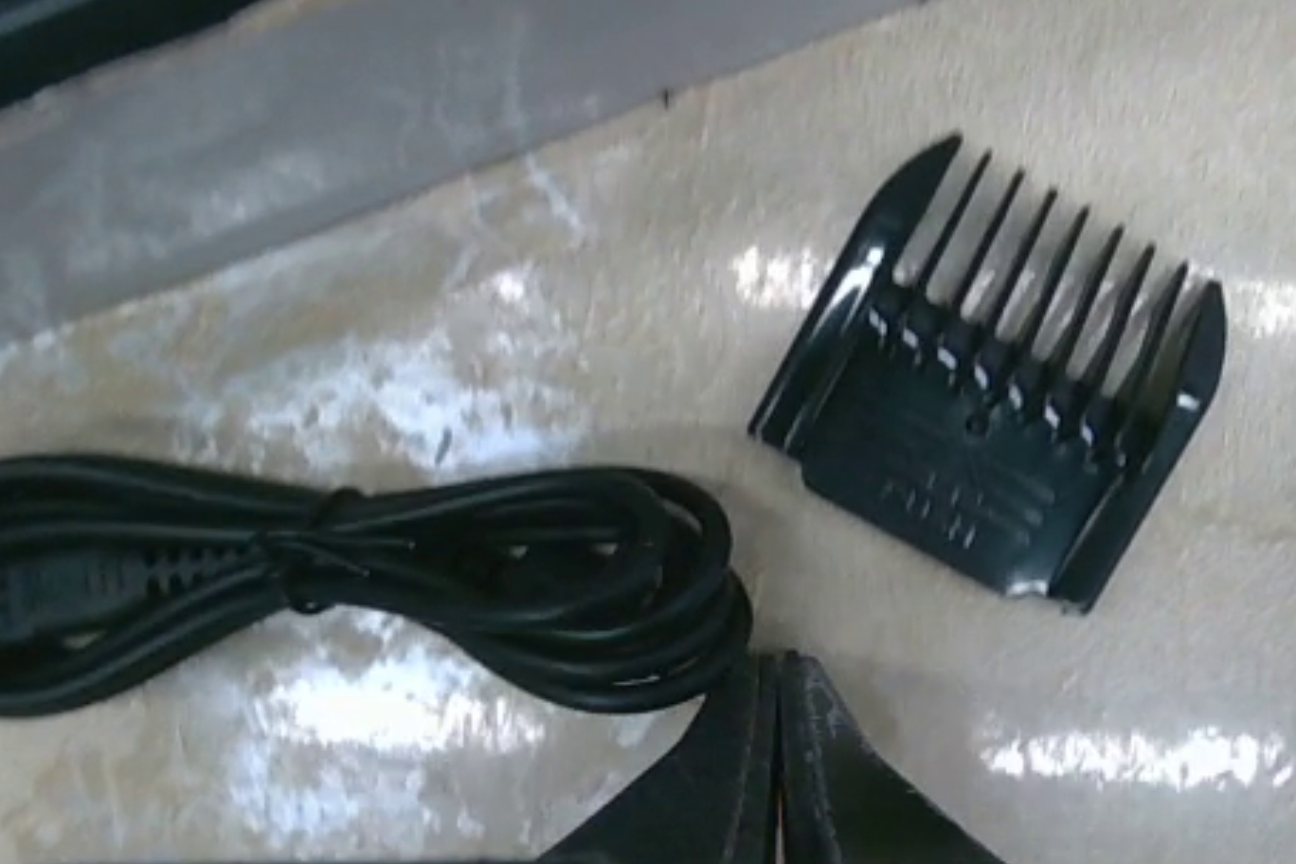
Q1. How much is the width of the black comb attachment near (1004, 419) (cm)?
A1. 4.8cm

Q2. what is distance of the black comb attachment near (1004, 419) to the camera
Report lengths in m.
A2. 0.138m

